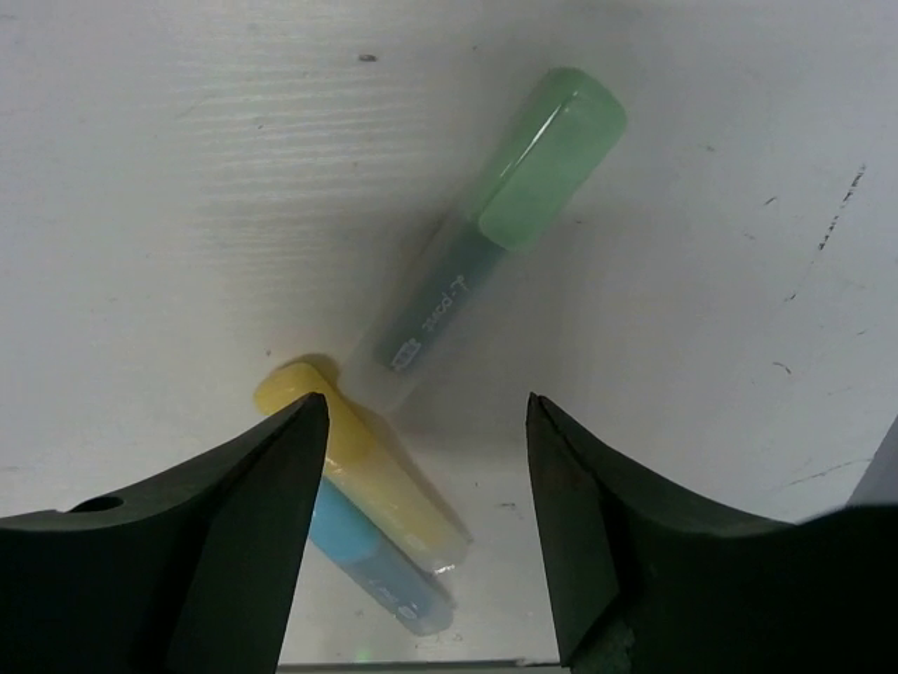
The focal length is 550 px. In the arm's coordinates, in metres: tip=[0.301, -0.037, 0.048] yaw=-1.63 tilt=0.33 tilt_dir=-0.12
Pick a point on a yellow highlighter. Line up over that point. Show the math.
Yellow highlighter: pixel (358, 464)
Going straight down, the gripper lands at: (427, 351)
Error right in the picture ≈ -0.025 m
Error up in the picture ≈ -0.046 m
Picture right, in the arm's axes = (cos(yaw), sin(yaw)) = (cos(-1.63), sin(-1.63)) = (-0.059, -0.998)
Picture up, in the arm's axes = (-sin(yaw), cos(yaw)) = (0.998, -0.059)
Move = error right × picture right + error up × picture up = -0.025 × (-0.059, -0.998) + (-0.046) × (0.998, -0.059) = (-0.044, 0.028) m
Goal = tip + move = (0.301, -0.037) + (-0.044, 0.028) = (0.257, -0.009) m
Distance to move = √((-0.044)² + 0.028²) = 0.052 m
Lined up before the move (within 0.02 m)? 0.052 ≥ 0.02, so no
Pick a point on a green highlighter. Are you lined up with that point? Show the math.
Green highlighter: pixel (505, 211)
Going straight down, the gripper lands at: (427, 351)
Error right in the picture ≈ 0.021 m
Error up in the picture ≈ 0.046 m
Picture right, in the arm's axes = (cos(yaw), sin(yaw)) = (cos(-1.63), sin(-1.63)) = (-0.059, -0.998)
Picture up, in the arm's axes = (-sin(yaw), cos(yaw)) = (0.998, -0.059)
Move = error right × picture right + error up × picture up = 0.021 × (-0.059, -0.998) + 0.046 × (0.998, -0.059) = (0.045, -0.024) m
Goal = tip + move = (0.301, -0.037) + (0.045, -0.024) = (0.346, -0.061) m
Distance to move = √(0.045² + (-0.024)²) = 0.051 m
Lined up (within 0.02 m)? 0.051 ≥ 0.02, so no
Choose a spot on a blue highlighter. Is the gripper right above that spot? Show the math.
Blue highlighter: pixel (379, 567)
Going straight down, the gripper lands at: (427, 351)
Error right in the picture ≈ -0.022 m
Error up in the picture ≈ -0.107 m
Picture right, in the arm's axes = (cos(yaw), sin(yaw)) = (cos(-1.63), sin(-1.63)) = (-0.059, -0.998)
Picture up, in the arm's axes = (-sin(yaw), cos(yaw)) = (0.998, -0.059)
Move = error right × picture right + error up × picture up = -0.022 × (-0.059, -0.998) + (-0.107) × (0.998, -0.059) = (-0.105, 0.028) m
Goal = tip + move = (0.301, -0.037) + (-0.105, 0.028) = (0.196, -0.009) m
Distance to move = √((-0.105)² + 0.028²) = 0.109 m
Lined up (within 0.02 m)? 0.109 ≥ 0.02, so no
